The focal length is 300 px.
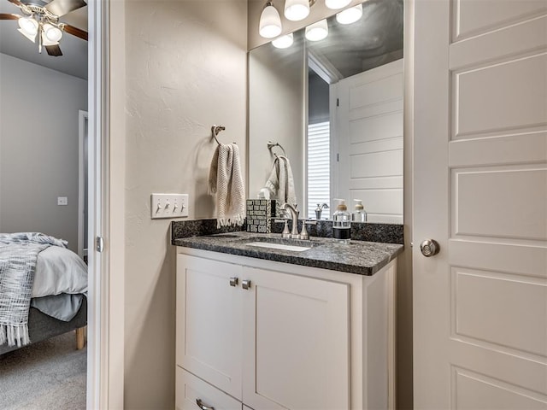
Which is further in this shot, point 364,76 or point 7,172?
point 7,172

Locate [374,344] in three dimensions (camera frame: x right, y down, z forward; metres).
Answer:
(0.34, 0.47, 1.00)

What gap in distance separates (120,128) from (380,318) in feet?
4.19

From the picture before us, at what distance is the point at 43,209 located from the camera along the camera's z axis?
12.0ft

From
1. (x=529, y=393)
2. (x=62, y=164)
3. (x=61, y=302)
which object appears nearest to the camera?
(x=529, y=393)

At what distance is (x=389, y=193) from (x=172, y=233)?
41.0 inches

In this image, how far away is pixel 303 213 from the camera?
5.51 feet

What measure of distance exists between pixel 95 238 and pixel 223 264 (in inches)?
21.6

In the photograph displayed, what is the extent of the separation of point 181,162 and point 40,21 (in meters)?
1.86

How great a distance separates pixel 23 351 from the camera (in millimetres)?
2084

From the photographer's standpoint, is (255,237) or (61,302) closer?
(255,237)

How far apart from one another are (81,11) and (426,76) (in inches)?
110

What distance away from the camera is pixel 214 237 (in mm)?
1531

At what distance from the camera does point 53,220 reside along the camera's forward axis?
12.3ft

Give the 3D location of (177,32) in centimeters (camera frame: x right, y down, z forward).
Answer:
(-47, -85, 147)

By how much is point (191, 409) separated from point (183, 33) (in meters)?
1.80

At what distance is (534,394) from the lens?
96cm

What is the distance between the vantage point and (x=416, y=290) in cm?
119

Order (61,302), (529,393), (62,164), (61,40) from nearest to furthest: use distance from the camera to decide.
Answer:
(529,393)
(61,302)
(61,40)
(62,164)

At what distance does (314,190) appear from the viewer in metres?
1.65

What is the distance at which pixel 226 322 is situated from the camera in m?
1.22

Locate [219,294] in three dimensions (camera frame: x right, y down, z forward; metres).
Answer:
(-0.23, 0.37, 1.25)
